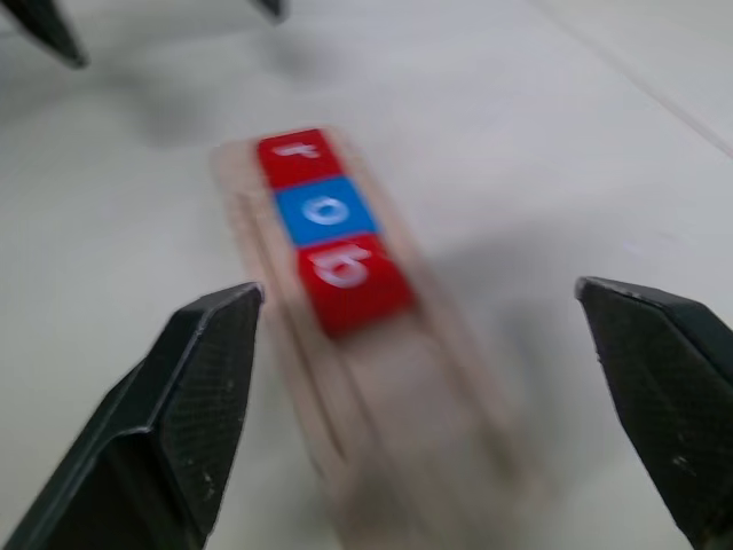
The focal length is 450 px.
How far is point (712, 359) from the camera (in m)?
0.062
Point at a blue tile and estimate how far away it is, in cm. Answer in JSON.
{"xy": [324, 211], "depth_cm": 16.9}
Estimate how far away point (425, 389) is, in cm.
13.6
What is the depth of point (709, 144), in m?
0.215
